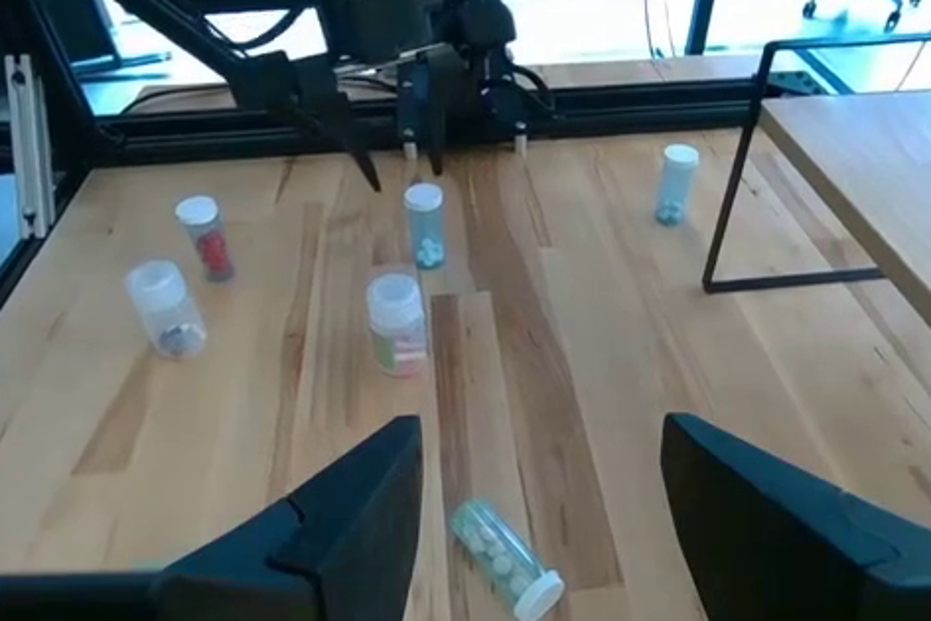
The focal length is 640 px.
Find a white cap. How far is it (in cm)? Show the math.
Pixel: (543, 594)
Edges: (517, 620), (559, 578)
Apparent size = √((559 - 517)² + (620 - 578)²) = 59 px
Physical size ≈ 2.7 cm
Depth = focal length × physical size / apparent size = 640 × 2.7 / 59 = 29.3 cm
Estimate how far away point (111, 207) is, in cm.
54.8
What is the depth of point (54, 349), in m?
0.429
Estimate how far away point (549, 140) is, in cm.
62.8
